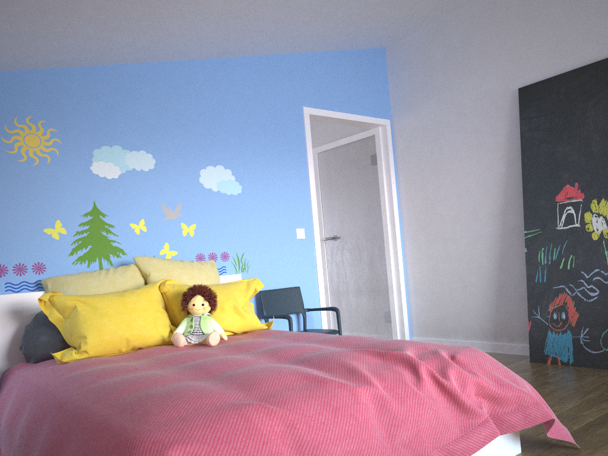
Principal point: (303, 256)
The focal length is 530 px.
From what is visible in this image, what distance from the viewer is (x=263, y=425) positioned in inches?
56.7

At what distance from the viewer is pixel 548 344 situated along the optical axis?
366 centimetres

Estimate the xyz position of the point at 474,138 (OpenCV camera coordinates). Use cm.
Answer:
(139, -96, 428)

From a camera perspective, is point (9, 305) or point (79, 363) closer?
point (79, 363)

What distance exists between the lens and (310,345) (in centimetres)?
230

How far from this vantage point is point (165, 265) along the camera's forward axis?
3.18 m

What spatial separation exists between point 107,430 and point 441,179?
374cm

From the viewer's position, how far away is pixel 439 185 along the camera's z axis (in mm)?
4583

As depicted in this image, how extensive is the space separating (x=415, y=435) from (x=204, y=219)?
7.99ft

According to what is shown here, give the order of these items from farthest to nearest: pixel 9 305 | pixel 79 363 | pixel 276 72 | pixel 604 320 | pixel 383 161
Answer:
pixel 383 161 > pixel 276 72 > pixel 604 320 > pixel 9 305 > pixel 79 363

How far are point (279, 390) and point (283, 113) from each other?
2.99m

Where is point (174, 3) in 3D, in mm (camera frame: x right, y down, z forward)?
(-666, -1303, 2701)

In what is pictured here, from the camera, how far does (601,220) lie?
3.42m

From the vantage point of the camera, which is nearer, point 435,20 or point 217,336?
point 217,336

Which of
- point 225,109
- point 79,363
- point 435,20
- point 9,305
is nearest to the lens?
point 79,363

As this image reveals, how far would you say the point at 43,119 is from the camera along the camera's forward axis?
10.2 ft

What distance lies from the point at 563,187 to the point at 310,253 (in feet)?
6.22

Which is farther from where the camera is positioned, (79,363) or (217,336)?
(217,336)

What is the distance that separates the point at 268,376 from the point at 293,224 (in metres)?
2.52

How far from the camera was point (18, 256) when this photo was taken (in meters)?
2.96

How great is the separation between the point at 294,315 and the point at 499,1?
2894mm

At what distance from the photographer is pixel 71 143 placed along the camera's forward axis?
10.4 feet

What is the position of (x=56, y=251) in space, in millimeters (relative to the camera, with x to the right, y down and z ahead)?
(-1456, -32, 3088)
